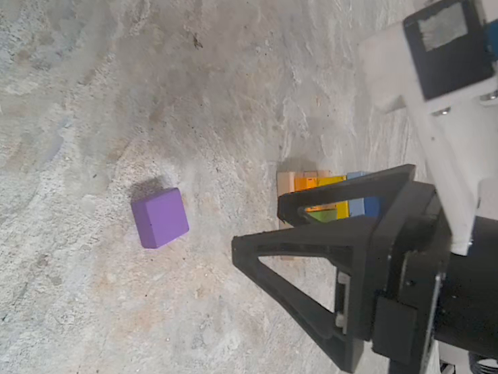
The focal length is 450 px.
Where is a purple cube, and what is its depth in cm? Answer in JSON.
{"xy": [159, 210], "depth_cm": 28.8}
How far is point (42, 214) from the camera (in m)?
0.244
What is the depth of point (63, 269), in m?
0.252
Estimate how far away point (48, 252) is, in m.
0.245
